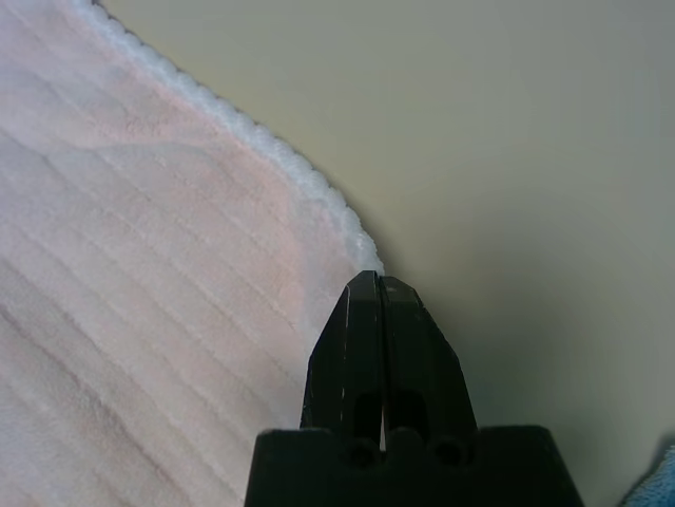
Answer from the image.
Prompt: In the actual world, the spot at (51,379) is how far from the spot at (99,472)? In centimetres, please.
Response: About 3.4 cm

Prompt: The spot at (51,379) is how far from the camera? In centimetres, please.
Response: About 13.6 cm

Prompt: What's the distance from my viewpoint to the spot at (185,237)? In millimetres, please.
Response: About 149 mm

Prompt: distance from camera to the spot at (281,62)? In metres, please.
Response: About 0.167 m

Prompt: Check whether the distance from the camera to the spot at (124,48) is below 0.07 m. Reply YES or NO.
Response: NO

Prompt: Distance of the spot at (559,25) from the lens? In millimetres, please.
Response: About 177 mm

